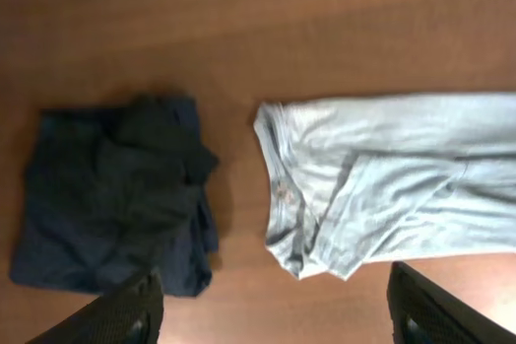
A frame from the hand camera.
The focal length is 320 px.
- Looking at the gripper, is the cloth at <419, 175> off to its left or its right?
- Right, that's it.
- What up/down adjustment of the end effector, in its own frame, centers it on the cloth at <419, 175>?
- Go 11cm down.
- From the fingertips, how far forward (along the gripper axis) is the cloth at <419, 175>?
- Around 29cm to go.
